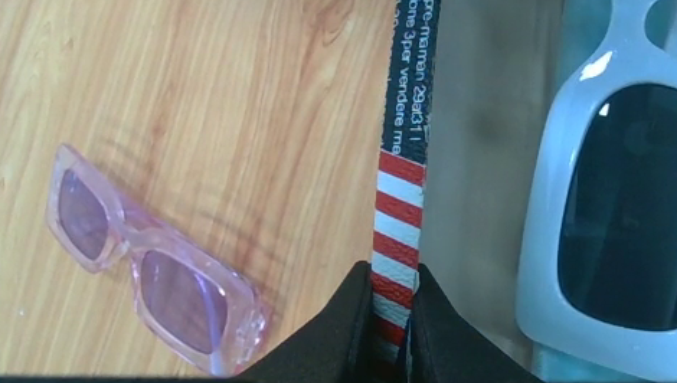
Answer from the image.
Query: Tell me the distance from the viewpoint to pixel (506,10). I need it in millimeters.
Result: Close to 153 millimeters.
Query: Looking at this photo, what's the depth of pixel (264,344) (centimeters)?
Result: That's 25.5 centimeters.
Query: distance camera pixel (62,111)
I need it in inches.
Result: It's 14.0 inches away.
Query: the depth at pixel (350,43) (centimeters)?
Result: I'd say 25.8 centimeters.
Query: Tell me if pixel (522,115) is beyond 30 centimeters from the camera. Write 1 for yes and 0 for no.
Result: 0
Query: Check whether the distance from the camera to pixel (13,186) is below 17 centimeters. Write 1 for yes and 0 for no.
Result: 0
